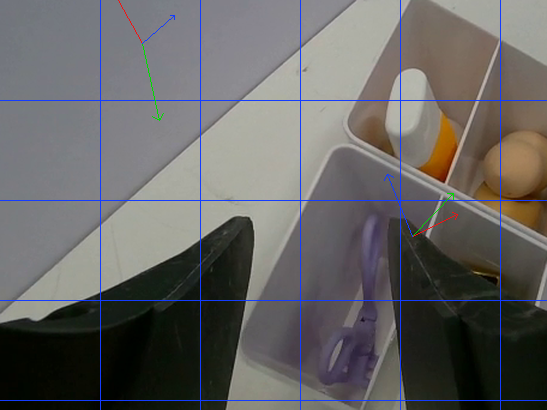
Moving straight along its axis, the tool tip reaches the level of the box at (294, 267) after 0.4 inches.
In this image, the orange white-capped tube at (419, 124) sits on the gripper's right.
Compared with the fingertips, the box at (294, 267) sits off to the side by 0.4 inches left.
